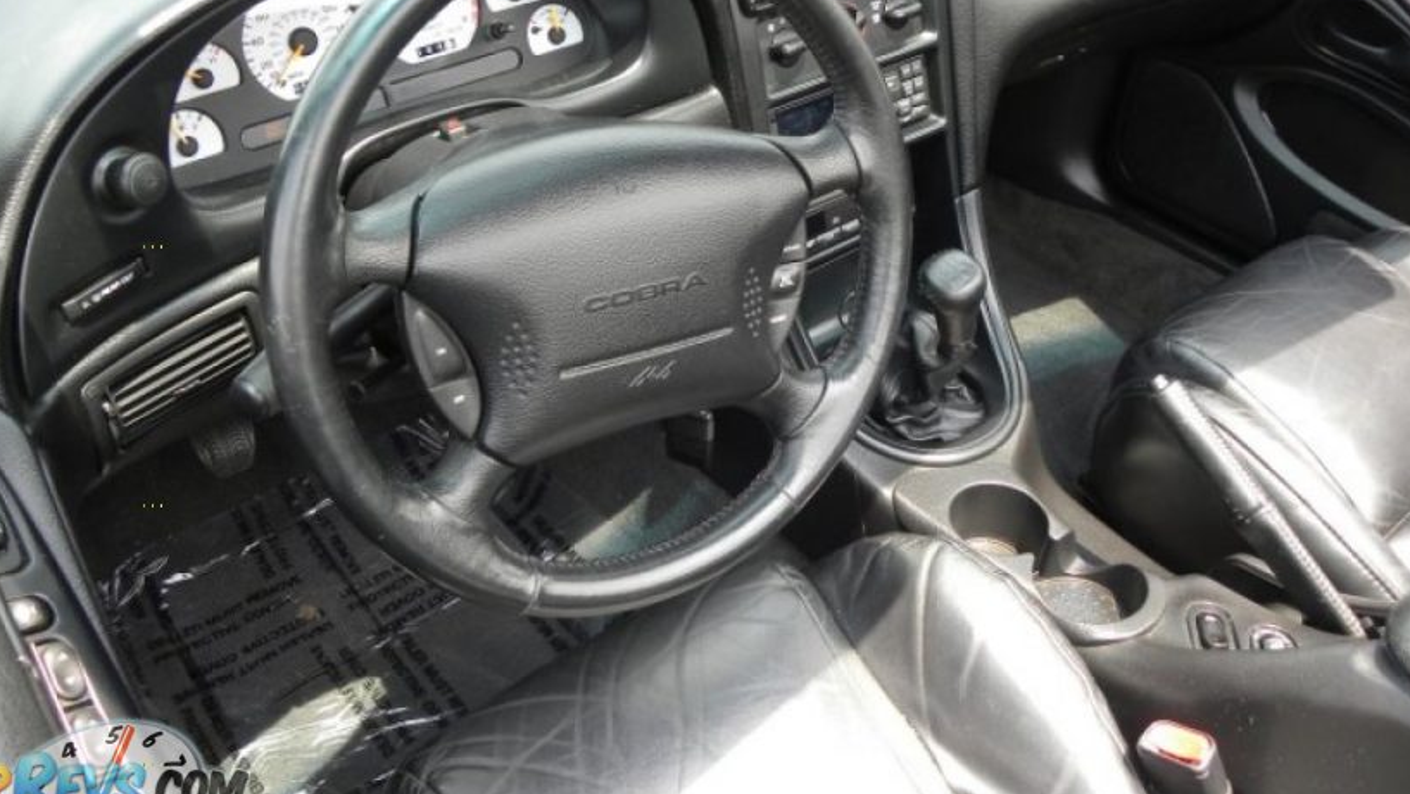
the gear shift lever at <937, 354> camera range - 121.9 centimetres
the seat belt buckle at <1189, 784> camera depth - 90.3 centimetres
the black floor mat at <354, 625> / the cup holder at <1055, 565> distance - 50.1 centimetres
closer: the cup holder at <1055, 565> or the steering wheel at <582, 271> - The steering wheel
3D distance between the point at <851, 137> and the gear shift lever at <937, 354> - 30.8 centimetres
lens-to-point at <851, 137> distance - 95.9 centimetres
